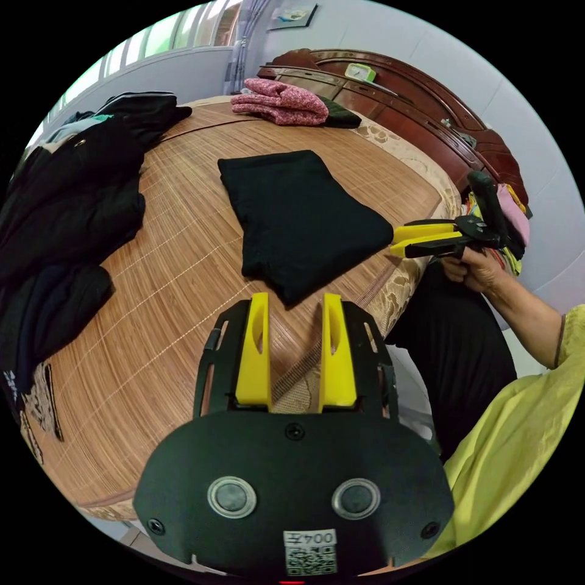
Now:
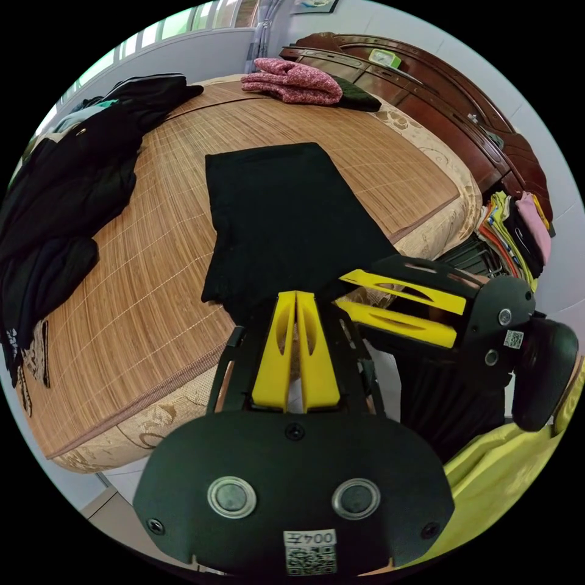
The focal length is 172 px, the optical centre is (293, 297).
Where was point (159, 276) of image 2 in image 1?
[205, 305]
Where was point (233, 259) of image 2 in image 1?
[294, 282]
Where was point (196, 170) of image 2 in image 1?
[216, 192]
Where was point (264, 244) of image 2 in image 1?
[317, 265]
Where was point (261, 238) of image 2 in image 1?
[313, 260]
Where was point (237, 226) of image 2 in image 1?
[289, 250]
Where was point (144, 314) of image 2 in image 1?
[194, 349]
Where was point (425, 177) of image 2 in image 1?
[412, 188]
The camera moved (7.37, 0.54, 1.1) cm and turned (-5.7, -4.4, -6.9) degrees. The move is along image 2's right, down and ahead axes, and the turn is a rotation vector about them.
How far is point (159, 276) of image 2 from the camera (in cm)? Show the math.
In image 1: (205, 305)
Lens distortion: too large to triangulate
Depth by eye ≈ 15.7 cm
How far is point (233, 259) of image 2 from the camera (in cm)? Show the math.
In image 1: (294, 282)
Lens distortion: small
Without the rotation = (294, 282) rotated by (5.7, 4.4, 6.9) degrees = (310, 266)
Parallax in x = 310 - 233 = 77 px
Pixels from centre = 310 - 293 = 17 px
Depth = (focal length · move right - pixels from centre · move ahead) / parallax = (172 · 7.37 - 17 · 1.1) / 77 = (1267.64 - 18.7) / 77 = 1248.94 / 77 = 16.2 cm
